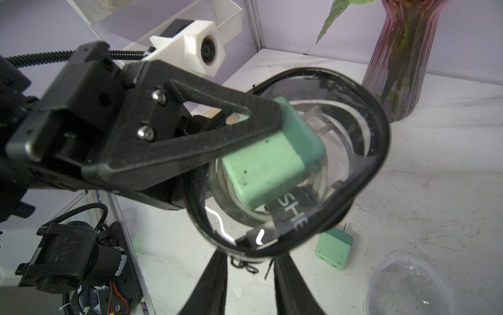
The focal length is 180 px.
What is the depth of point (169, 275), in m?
0.33
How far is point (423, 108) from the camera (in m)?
0.36
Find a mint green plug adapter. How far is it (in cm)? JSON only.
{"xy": [268, 167], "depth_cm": 8.0}
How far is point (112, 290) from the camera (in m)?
0.33
